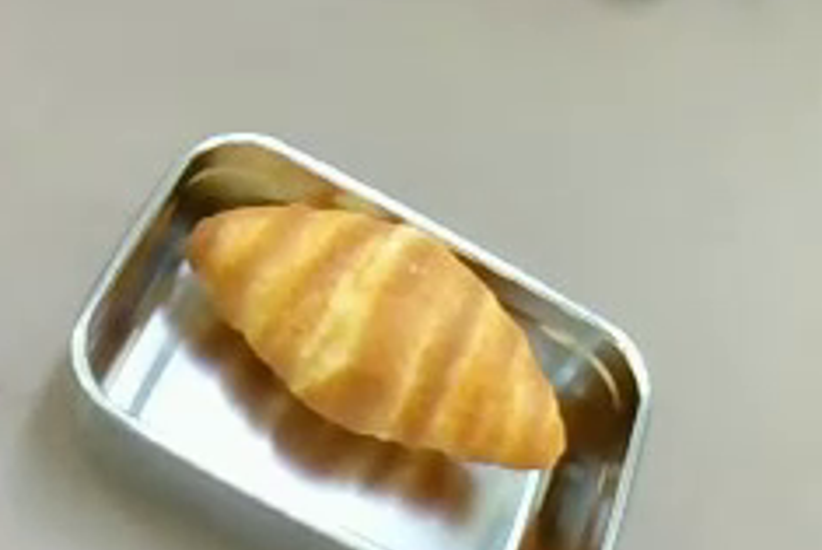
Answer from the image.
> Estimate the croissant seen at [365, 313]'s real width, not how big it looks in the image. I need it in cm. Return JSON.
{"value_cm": 7.0}
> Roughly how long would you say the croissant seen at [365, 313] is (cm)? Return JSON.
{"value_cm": 12.1}
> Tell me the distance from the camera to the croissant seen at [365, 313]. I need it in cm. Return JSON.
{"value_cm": 42.0}
